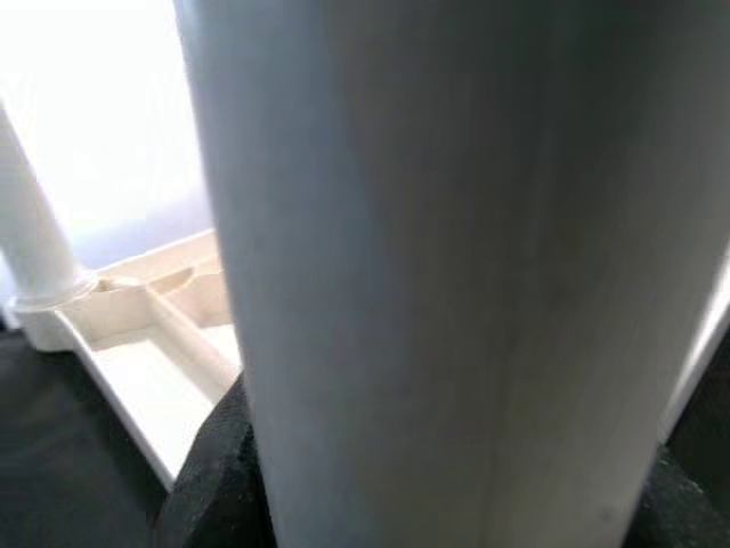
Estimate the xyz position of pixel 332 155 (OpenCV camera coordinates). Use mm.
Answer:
(-3, -11, 45)

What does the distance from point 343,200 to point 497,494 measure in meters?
0.04

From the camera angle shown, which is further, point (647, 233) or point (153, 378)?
point (153, 378)

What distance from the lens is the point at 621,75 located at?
3.9 cm

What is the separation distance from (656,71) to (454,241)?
0.02 metres

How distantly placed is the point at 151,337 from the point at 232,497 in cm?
38.7

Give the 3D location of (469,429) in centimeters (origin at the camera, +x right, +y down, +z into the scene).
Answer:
(1.2, 1.9, 5.3)

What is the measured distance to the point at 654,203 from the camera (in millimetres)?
44

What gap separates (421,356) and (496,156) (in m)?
0.02

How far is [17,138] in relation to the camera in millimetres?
370

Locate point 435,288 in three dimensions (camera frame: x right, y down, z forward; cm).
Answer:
(0.7, 0.2, 4.7)

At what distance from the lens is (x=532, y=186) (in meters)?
0.04

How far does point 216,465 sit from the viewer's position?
0.06 m

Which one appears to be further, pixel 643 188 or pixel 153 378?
pixel 153 378

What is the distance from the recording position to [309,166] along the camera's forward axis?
46mm

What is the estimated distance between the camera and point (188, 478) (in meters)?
0.06

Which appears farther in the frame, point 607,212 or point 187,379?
point 187,379

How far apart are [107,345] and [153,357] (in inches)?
2.19

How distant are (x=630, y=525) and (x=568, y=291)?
4.1cm

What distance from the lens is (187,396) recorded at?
1.110 ft

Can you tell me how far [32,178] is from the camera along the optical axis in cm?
38.2
